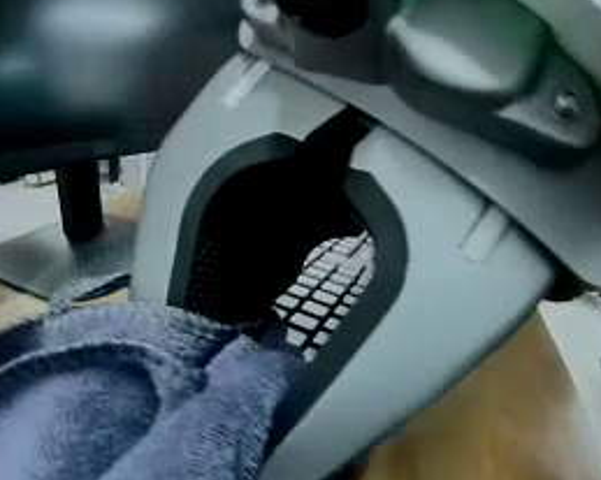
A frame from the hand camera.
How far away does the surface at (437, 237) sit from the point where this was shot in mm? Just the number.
86
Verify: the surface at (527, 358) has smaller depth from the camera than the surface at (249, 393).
No
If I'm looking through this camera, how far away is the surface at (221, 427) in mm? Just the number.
73
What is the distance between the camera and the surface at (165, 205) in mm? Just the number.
107
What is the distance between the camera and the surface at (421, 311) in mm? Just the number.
84
